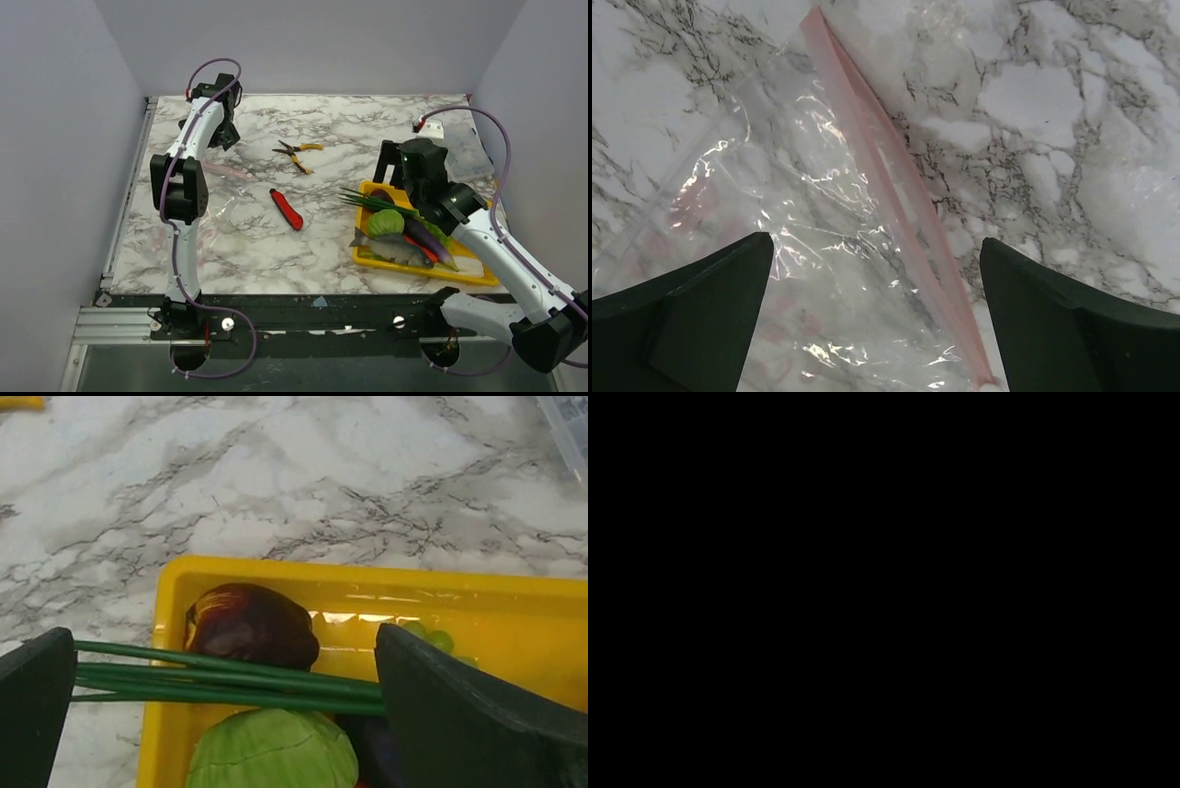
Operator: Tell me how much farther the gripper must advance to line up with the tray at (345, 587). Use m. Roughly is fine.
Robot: Measured along the approach axis, the fingertips are short of the tray at (345, 587) by 0.12 metres.
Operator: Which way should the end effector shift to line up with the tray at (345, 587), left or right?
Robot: To bring the tool in line with the tray at (345, 587), nudge it right.
